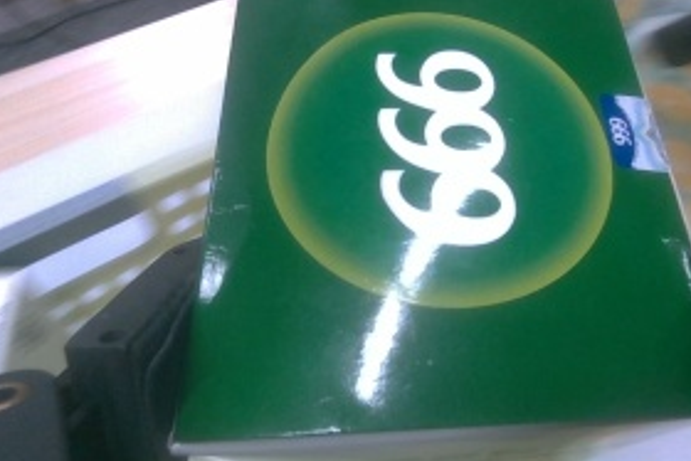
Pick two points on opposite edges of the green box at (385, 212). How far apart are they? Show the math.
Actual span ≈ 6.4 cm
Edge pixels: (207, 227), (674, 188)
Span in the image = sqrt((674 - 207)^2 + (227 - 188)^2) = 469 px
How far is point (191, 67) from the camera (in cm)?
38.2
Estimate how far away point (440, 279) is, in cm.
6.7
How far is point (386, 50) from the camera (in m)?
0.079
